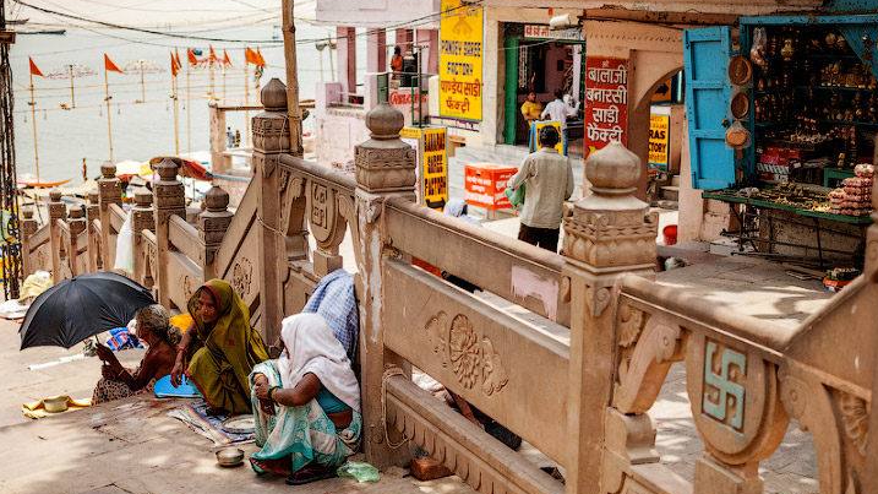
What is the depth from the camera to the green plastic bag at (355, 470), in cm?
737.1
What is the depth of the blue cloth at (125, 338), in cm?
1096.9
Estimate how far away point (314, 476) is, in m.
7.320
